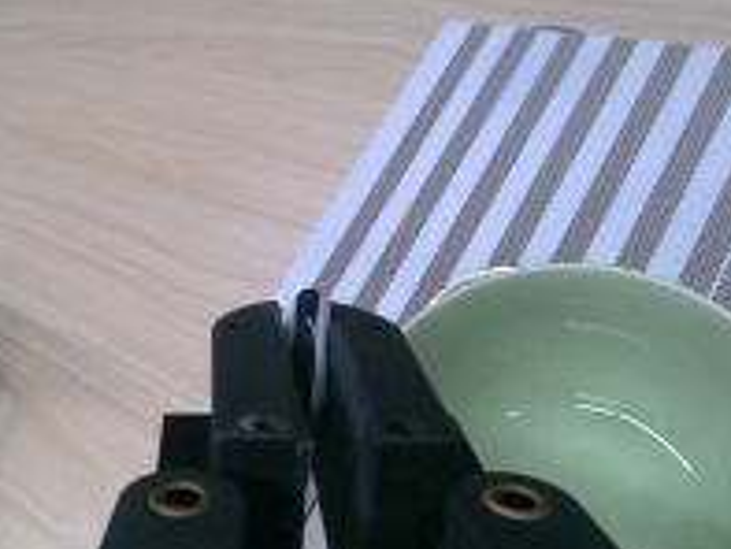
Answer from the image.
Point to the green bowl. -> (640, 417)
